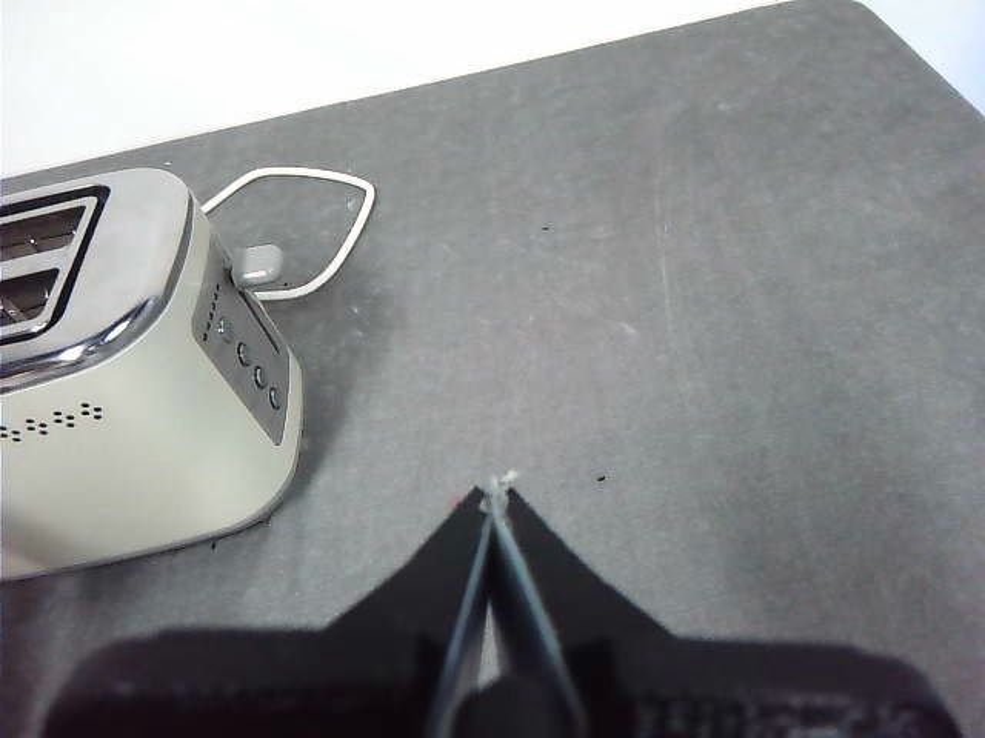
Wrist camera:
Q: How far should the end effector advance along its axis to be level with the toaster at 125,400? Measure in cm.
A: 18.5 centimeters from the fingertips.
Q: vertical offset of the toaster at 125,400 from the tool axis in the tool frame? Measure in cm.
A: Move the gripper 6.1 centimeters down.
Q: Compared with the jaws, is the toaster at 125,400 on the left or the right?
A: Left, I think.
